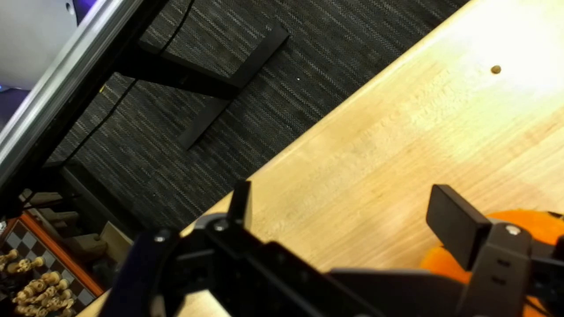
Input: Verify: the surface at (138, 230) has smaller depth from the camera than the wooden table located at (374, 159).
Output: nope
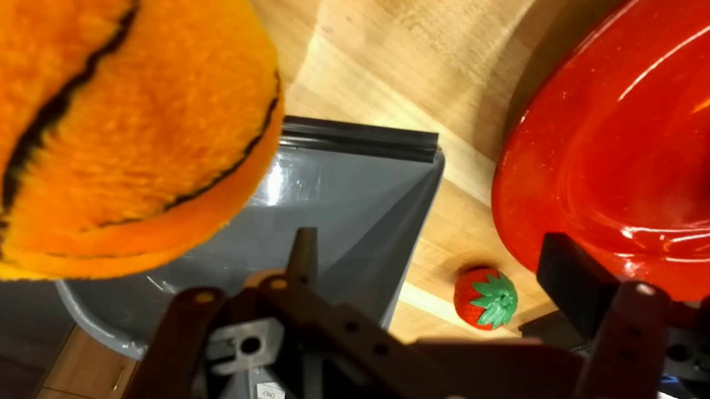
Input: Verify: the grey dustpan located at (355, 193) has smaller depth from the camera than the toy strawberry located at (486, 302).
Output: yep
